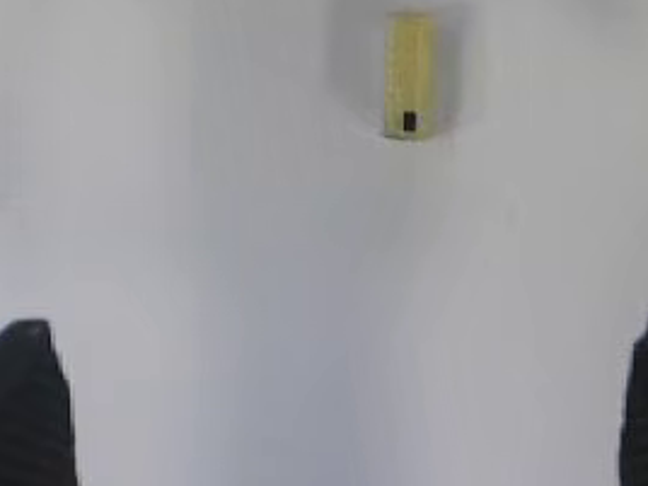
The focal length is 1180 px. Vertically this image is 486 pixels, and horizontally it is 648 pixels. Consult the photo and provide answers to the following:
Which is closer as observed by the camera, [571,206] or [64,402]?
[64,402]

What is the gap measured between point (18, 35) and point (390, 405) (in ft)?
0.474

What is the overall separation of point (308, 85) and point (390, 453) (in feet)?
0.331

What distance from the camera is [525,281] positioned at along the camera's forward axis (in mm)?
320

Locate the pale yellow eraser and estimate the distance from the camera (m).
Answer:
(412,73), 0.300 m

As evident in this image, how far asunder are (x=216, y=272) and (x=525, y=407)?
3.55 inches

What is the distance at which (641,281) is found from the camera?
1.040 feet

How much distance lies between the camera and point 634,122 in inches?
12.46

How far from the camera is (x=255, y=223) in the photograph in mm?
326

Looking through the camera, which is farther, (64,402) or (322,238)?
(322,238)

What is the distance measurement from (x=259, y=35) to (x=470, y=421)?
0.119 m

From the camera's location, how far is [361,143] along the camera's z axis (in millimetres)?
323

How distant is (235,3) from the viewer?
325 millimetres

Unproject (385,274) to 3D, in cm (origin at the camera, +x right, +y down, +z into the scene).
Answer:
(1.7, 0.8, 32.3)

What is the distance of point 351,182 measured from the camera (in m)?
0.323

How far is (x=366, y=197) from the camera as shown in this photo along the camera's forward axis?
32.3cm

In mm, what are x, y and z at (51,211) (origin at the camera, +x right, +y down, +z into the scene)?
(-75, -9, 330)
